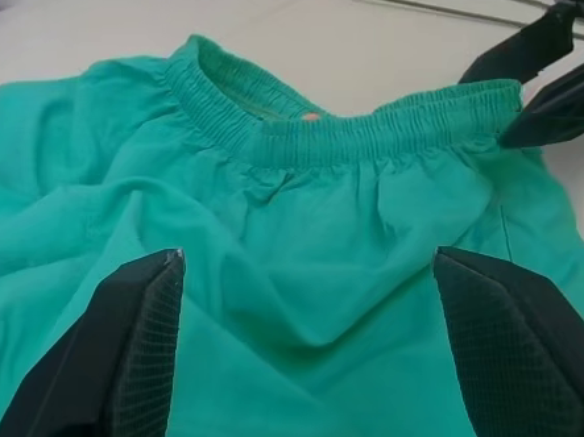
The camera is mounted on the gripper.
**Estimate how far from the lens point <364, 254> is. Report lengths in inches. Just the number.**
8.7

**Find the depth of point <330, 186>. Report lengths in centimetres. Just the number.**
25.2

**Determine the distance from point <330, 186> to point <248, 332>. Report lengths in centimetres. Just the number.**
9.4

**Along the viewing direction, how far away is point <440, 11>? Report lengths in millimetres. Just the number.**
502

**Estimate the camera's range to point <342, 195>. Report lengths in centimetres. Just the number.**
24.5

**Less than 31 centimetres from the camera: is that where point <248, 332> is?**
Yes

